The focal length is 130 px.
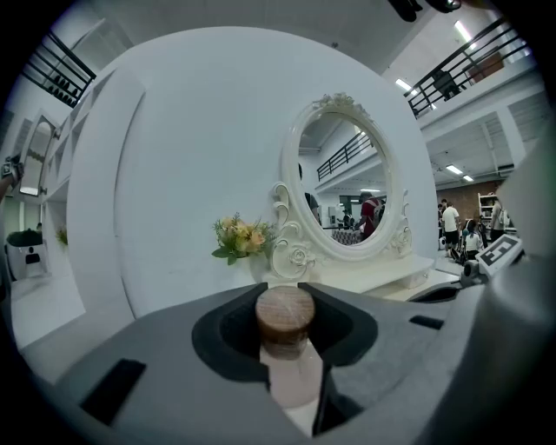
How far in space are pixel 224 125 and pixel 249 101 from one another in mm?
157

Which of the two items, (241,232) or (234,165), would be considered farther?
(234,165)

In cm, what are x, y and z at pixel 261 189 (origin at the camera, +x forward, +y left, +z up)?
(43.6, 6.3, 11.0)

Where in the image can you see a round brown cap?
(283, 313)

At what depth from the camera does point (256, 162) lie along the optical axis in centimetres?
43.3

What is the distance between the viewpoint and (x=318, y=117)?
43.0 centimetres

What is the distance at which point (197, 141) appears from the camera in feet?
1.344

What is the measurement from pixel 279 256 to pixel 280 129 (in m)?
0.458

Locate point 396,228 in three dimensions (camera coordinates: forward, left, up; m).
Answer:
(0.453, -0.501, -0.029)

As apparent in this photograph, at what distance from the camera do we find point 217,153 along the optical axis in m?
0.419

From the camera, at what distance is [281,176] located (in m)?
0.416

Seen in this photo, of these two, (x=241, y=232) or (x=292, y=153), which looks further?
(x=292, y=153)

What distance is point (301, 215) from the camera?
40.0cm

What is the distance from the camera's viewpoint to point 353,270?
43.6 cm

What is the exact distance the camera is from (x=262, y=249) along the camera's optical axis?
40.7 cm

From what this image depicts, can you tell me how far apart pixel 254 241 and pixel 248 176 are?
9.12 inches

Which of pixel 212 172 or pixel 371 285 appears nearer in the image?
pixel 371 285

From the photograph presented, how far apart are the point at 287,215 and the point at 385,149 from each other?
21.92 inches
